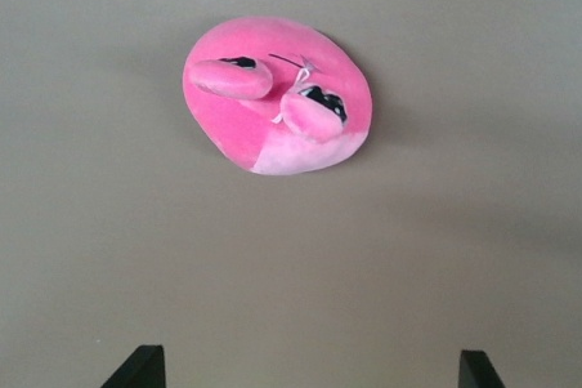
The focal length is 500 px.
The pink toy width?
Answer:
~6.8 inches.
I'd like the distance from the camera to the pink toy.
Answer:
~15.6 inches.
